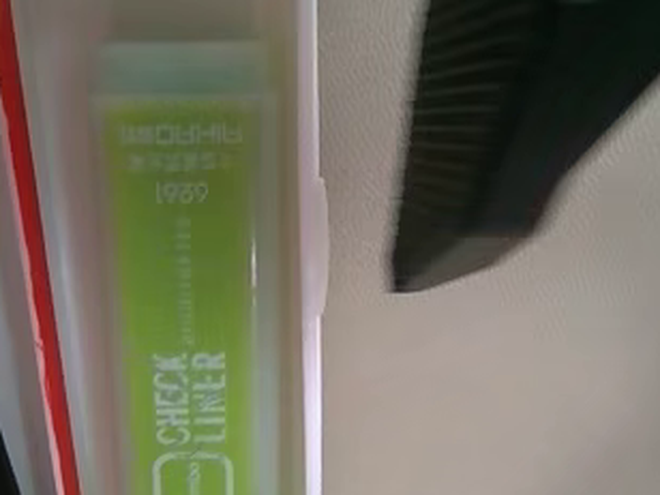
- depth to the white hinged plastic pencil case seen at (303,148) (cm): 11.5
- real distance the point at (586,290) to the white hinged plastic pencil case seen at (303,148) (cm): 5.4
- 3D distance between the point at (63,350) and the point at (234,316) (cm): 3.0
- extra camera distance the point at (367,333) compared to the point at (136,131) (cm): 2.7
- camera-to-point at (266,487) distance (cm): 12.8
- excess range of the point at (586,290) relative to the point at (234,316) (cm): 2.1
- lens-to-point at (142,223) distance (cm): 11.3
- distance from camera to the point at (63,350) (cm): 12.7
